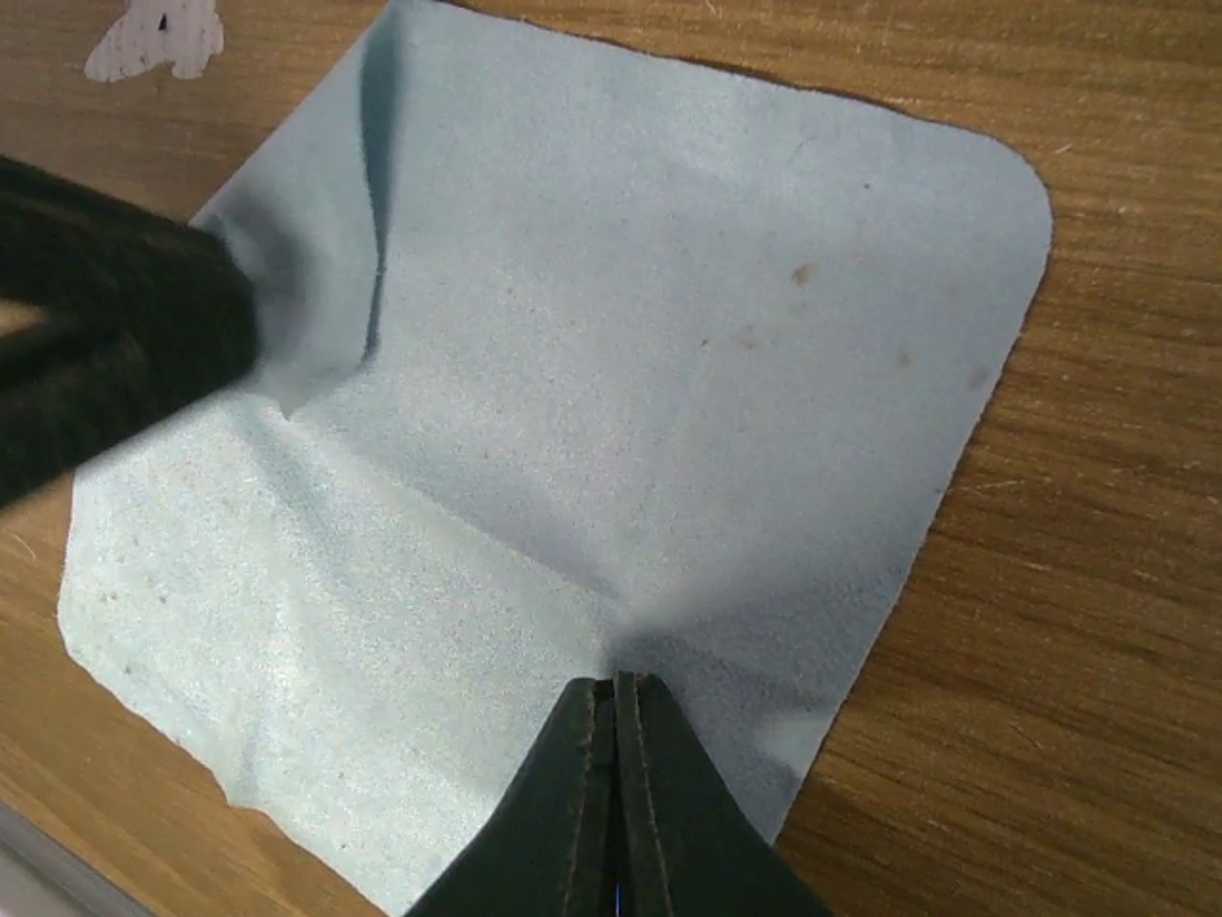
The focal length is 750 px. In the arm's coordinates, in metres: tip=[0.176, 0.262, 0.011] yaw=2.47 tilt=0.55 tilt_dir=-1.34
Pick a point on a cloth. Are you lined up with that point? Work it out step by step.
Cloth: pixel (642, 335)
Going straight down, the gripper lands at: (625, 710)
Offset right in the picture ≈ 0.003 m
Offset up in the picture ≈ 0.049 m
Picture right, in the arm's axes = (cos(yaw), sin(yaw)) = (cos(2.47), sin(2.47)) = (-0.783, 0.622)
Picture up, in the arm's axes = (-sin(yaw), cos(yaw)) = (-0.622, -0.783)
Move = offset right · picture right + offset up · picture up = 0.003 · (-0.783, 0.622) + 0.049 · (-0.622, -0.783) = (-0.033, -0.037) m
New position = tip + move = (0.176, 0.262) + (-0.033, -0.037) = (0.143, 0.225) m
Length of the move = √((-0.033)² + (-0.037)²) = 0.050 m
Lined up (within 0.02 m)? 0.050 ≥ 0.02, so no
